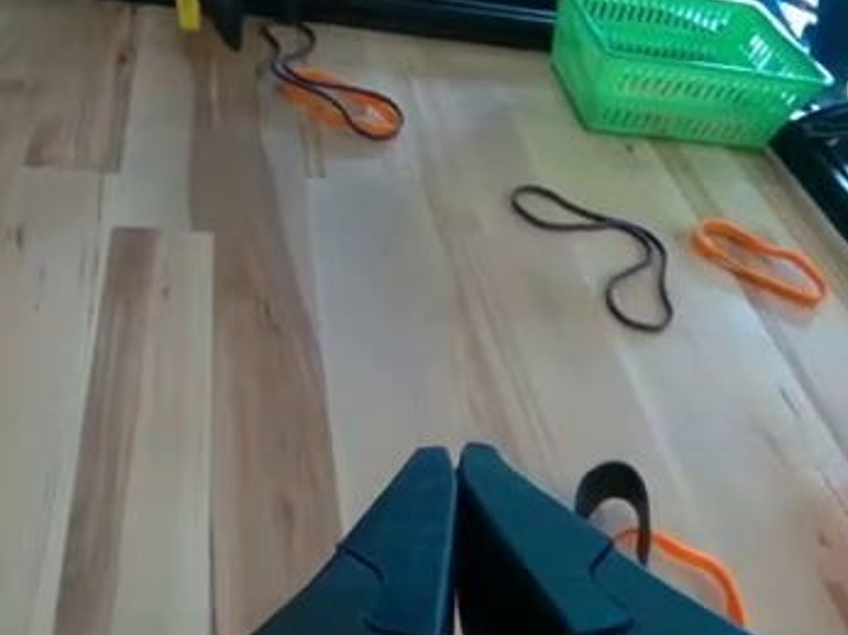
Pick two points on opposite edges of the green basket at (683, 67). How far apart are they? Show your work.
Actual span ≈ 16.3 cm
Edges: (552, 47), (821, 86)
Span in the image = sqrt((821 - 552)^2 + (86 - 47)^2) = 272 px
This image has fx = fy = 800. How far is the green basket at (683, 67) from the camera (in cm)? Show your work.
Distance = focal length * actual span / span in the image = 800 * 16.3 / 272 = 47.9 cm
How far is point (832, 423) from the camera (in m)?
0.352
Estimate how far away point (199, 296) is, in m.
0.330
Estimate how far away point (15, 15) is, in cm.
45.7
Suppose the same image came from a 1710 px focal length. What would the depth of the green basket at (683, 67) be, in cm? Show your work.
Distance = focal length * actual span / span in the image = 1710 * 16.3 / 272 = 102.5 cm
